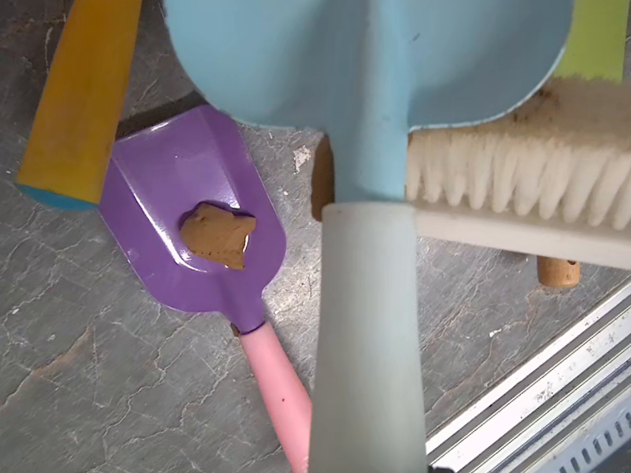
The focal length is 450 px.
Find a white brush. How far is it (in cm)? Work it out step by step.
Pixel: (610, 175)
Edge pixels: (580, 260), (597, 80)
Apparent size = sqrt((597 - 580)^2 + (260 - 80)^2) = 181 px
Physical size ≈ 3.7 cm
Depth = focal length * physical size / apparent size = 450 * 3.7 / 181 = 9.2 cm
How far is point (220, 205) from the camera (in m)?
0.215
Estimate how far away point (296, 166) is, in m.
0.225
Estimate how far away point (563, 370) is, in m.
0.323
